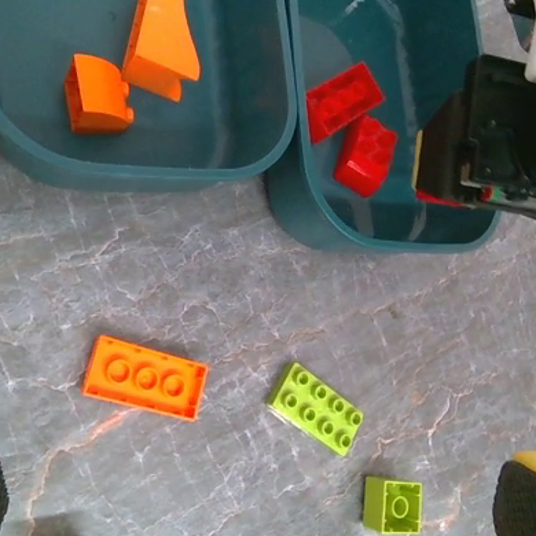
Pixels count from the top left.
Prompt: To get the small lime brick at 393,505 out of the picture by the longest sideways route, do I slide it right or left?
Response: left

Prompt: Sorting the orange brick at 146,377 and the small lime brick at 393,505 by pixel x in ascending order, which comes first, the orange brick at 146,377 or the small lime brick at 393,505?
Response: the orange brick

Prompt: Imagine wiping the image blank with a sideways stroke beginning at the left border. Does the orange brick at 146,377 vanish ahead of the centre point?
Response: yes

